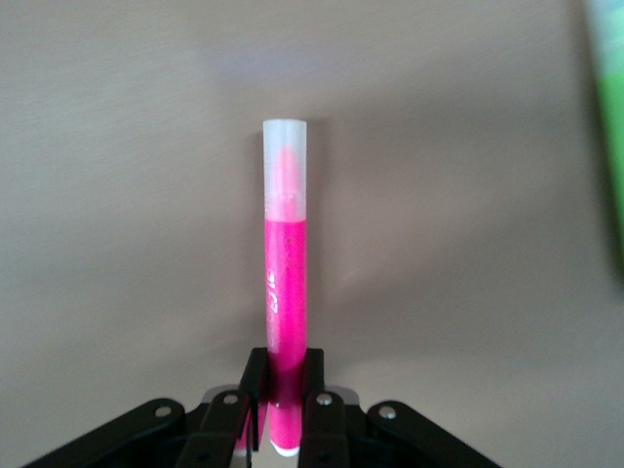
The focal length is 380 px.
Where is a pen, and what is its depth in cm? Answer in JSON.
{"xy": [285, 136], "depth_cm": 12.8}
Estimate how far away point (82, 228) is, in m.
0.158
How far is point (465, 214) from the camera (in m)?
0.153
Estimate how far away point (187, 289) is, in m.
0.166
